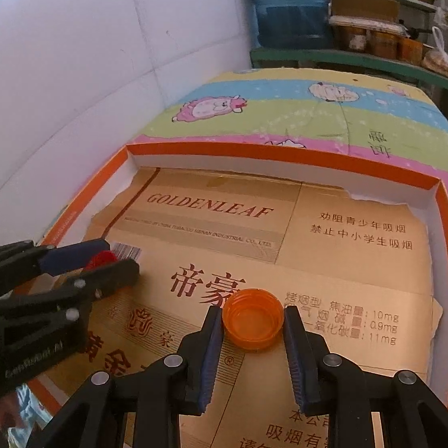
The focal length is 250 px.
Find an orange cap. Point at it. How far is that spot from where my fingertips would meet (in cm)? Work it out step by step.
Where the fingertips would meet: pixel (257, 317), depth ~ 12.9 cm
Orange cap: pixel (251, 315), depth ~ 12.0 cm
Ahead = object depth - fingertip depth = 12.0 - 12.9 = -0.9 cm
Right of the fingertips ~ -0.3 cm
Down from the fingertips ~ -0.3 cm
Distance = sqrt(ahead**2 + right**2 + down**2) = sqrt((-0.9)**2 + (-0.3)**2 + (-0.3)**2) = 1.0 cm
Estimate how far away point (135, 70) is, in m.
0.29
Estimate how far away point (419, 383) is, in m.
0.06
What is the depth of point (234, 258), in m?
0.16
